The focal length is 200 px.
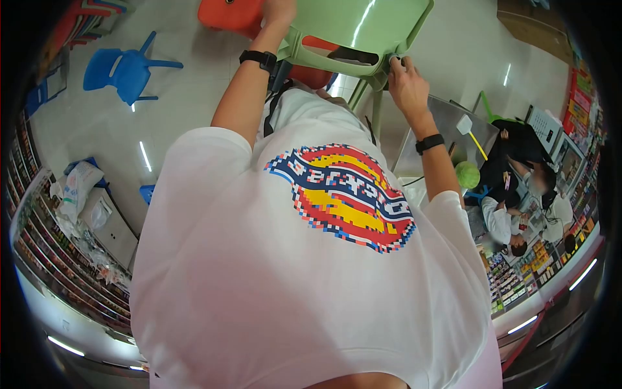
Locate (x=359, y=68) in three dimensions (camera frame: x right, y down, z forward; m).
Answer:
(0.118, -0.292, 0.396)

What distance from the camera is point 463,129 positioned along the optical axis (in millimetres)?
863

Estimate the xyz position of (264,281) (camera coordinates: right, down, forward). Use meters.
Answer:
(-0.036, 0.073, 0.147)

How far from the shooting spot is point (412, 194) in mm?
1126

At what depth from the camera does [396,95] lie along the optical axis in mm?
388

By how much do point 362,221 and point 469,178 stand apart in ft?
3.736

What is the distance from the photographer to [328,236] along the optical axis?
0.192 metres

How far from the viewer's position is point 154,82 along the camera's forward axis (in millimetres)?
1027

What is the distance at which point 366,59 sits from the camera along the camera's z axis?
1.486ft

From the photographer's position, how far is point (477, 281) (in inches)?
7.09

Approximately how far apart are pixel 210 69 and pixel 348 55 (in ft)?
3.342

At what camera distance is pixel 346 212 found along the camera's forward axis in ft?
0.713

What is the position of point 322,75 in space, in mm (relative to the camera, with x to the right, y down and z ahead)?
(49, -441, 664)

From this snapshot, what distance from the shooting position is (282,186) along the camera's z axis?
0.724ft

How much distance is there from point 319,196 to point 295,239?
6.7cm

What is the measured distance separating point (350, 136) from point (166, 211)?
30.7cm

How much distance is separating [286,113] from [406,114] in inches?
10.86

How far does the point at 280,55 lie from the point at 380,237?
454mm
